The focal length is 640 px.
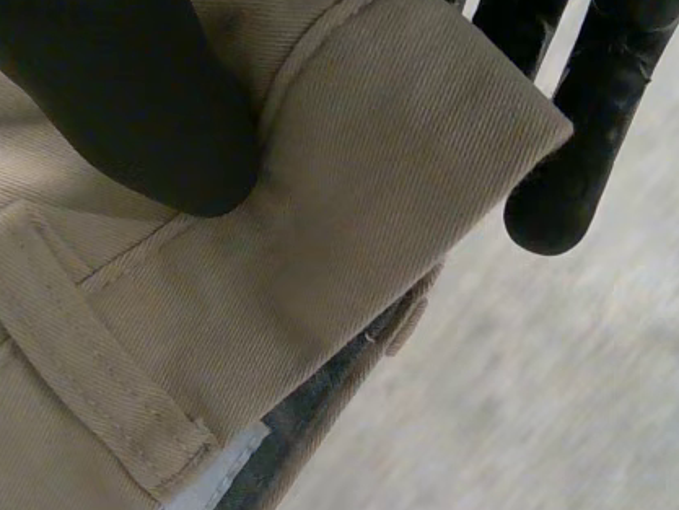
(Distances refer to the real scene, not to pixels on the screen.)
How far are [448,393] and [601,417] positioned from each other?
0.499ft

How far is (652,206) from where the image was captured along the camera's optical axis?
662mm

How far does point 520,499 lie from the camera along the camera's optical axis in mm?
638

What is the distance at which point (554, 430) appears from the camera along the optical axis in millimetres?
643

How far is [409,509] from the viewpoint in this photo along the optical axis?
26.20 inches

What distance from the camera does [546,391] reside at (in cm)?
65.3

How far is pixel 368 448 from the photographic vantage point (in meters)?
0.69

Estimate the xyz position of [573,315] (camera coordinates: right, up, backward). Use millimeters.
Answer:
(242, -62, -661)

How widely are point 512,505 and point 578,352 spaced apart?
6.54 inches

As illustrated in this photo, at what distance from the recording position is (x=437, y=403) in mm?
681

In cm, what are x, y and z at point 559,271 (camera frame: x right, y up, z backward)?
(23.2, -1.7, -67.5)

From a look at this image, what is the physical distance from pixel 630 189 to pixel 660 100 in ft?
0.35

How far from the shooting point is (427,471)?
0.67 meters

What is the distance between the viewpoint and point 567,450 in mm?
635

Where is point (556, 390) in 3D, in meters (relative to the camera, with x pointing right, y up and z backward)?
(0.219, -0.137, -0.650)
